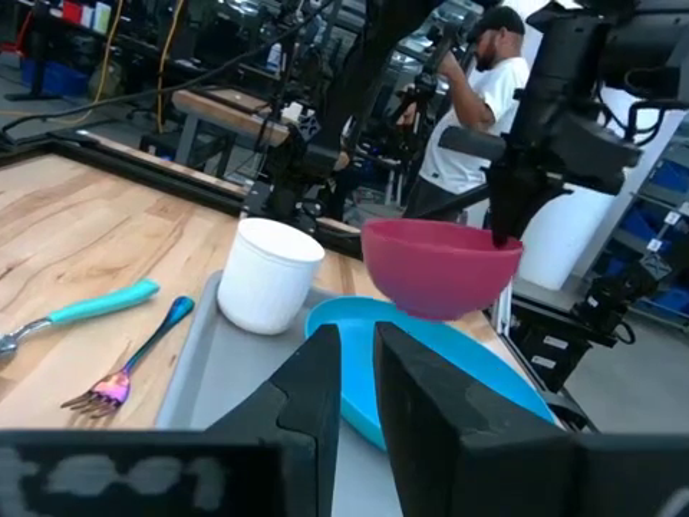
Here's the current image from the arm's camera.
Is the 0.05 m finger gap too small to fit the cup?
A: No B: Yes
Answer: B
On screen, must the tray at column 231, row 358 move down or up to reach the cup?
A: up B: down
Answer: A
